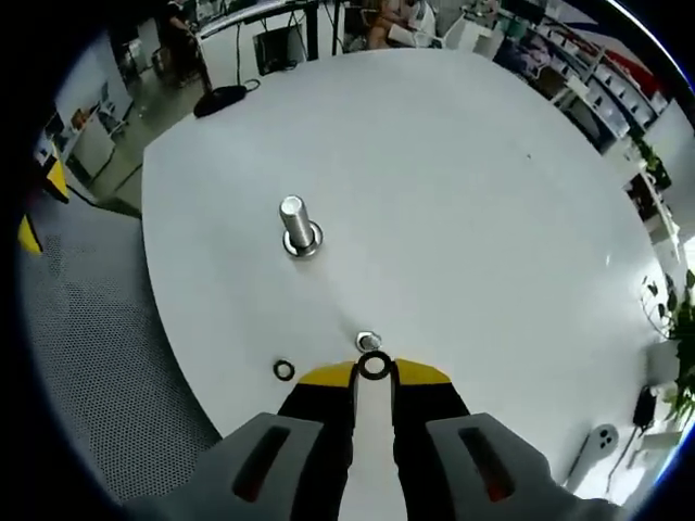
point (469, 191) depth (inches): 10.2
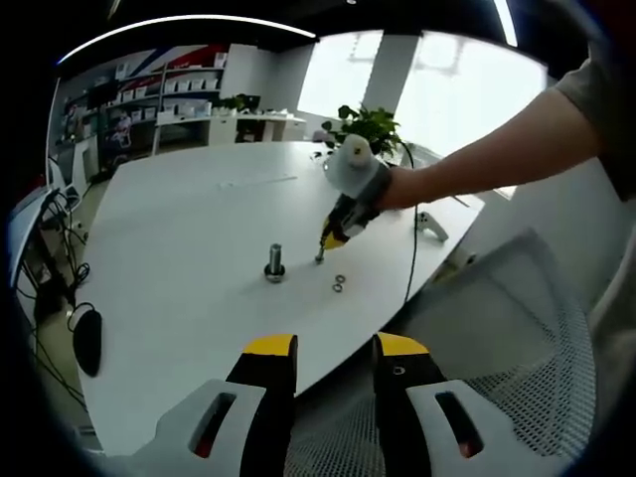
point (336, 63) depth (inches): 114.0
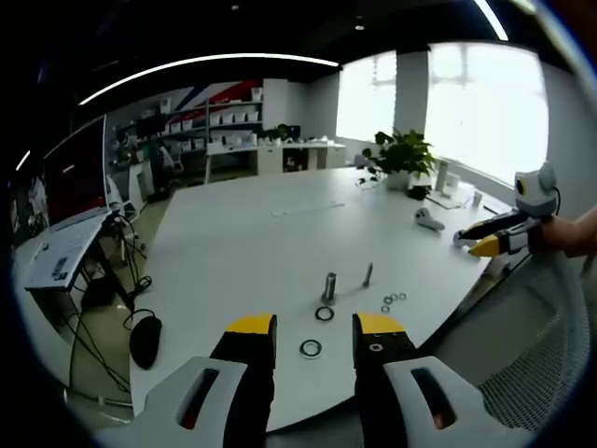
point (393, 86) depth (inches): 103.6
